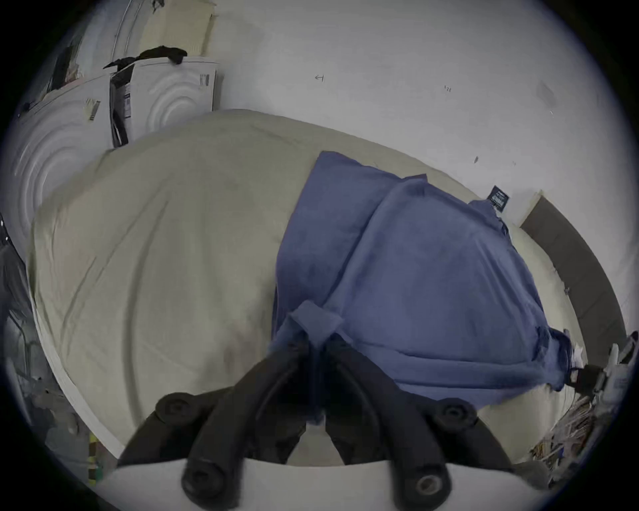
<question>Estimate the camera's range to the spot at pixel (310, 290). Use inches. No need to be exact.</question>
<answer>~6 inches</answer>
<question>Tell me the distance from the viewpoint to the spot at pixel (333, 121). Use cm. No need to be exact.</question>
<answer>~84 centimetres</answer>
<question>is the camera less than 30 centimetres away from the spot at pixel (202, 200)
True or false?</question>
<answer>True</answer>
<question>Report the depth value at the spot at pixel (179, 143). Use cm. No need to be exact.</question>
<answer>~32 centimetres</answer>
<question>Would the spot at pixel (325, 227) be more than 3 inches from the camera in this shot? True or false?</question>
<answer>True</answer>
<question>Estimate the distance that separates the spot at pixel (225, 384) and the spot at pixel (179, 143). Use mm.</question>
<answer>~511 millimetres</answer>
